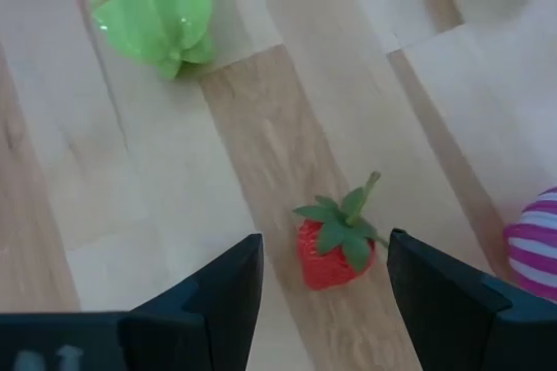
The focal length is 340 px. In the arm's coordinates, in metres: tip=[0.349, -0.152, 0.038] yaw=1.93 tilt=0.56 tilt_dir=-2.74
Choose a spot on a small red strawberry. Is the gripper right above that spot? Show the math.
Small red strawberry: at (335, 247)
Going straight down, the gripper lands at: (320, 248)
Offset right in the image ≈ 0.005 m
Offset up in the image ≈ 0.000 m
Image right, in the arm's axes = (cos(yaw), sin(yaw)) = (cos(1.93), sin(1.93)) = (-0.352, 0.936)
Image up, in the arm's axes = (-sin(yaw), cos(yaw)) = (-0.936, -0.352)
Move = offset right · image right + offset up · image up = 0.005 · (-0.352, 0.936) + 0.000 · (-0.936, -0.352) = (-0.002, 0.005) m
New position = tip + move = (0.349, -0.152) + (-0.002, 0.005) = (0.347, -0.147) m
Distance to move = √((-0.002)² + 0.005²) = 0.005 m
Lined up (within 0.02 m)? 0.005 < 0.02, so yes
